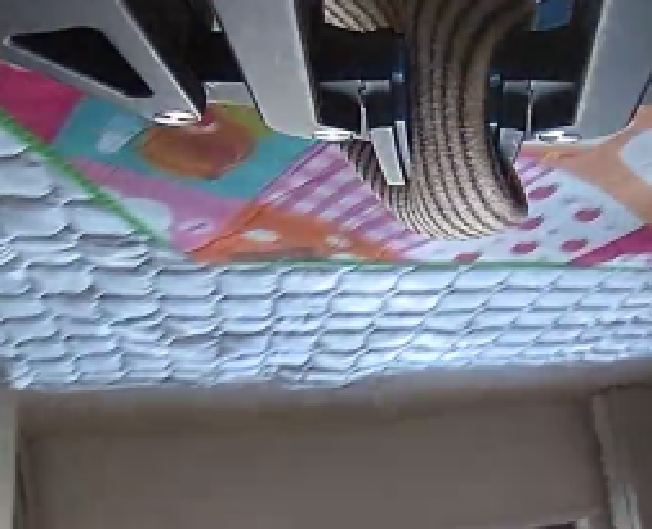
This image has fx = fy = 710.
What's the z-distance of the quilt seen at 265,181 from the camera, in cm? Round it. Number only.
62
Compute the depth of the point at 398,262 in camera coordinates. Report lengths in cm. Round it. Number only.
79
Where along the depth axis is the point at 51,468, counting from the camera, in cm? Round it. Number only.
186
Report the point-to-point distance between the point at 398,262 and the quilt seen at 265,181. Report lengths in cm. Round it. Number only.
23
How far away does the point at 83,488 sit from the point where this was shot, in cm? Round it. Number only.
186
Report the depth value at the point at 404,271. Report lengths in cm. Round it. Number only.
83
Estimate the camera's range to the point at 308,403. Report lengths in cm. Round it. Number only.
181
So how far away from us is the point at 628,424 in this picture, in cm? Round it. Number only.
206
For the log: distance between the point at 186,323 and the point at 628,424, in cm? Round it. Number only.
165
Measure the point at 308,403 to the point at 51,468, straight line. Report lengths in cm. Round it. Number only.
76
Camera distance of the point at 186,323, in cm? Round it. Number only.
90
